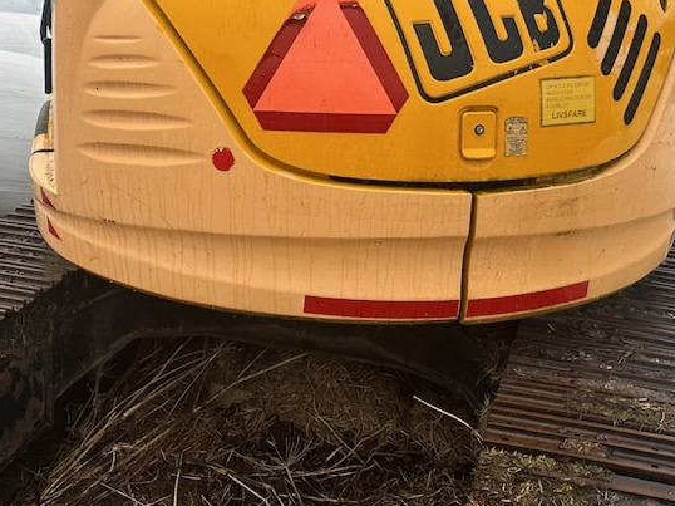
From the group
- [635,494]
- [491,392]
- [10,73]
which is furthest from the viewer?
[10,73]

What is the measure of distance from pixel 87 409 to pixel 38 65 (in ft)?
10.2

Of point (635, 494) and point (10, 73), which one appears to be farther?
point (10, 73)

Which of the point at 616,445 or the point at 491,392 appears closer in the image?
the point at 616,445

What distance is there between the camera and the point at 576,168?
8.22 feet

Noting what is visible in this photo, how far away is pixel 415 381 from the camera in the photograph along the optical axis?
3.23 meters

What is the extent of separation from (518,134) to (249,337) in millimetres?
1205

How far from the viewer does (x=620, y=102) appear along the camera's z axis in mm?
2545

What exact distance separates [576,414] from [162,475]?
1.31m

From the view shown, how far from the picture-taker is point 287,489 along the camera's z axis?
10.1 ft

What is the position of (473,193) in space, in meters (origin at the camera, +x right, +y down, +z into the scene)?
(0.32, -0.14, 2.41)

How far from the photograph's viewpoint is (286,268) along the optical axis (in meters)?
2.47

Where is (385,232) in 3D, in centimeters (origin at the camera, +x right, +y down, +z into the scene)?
(11, -5, 241)

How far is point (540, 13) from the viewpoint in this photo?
2.42 meters

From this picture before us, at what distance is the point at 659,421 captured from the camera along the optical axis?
2443mm

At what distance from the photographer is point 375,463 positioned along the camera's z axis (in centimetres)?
312

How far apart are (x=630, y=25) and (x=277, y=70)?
0.93 m

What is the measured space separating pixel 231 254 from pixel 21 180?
349cm

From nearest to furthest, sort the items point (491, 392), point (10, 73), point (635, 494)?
point (635, 494)
point (491, 392)
point (10, 73)

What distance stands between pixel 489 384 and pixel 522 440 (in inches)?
24.3

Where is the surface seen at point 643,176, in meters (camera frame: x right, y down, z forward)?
(0.79, -0.20, 2.65)

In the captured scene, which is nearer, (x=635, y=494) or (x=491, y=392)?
(x=635, y=494)

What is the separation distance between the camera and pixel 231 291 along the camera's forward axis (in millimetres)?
2504
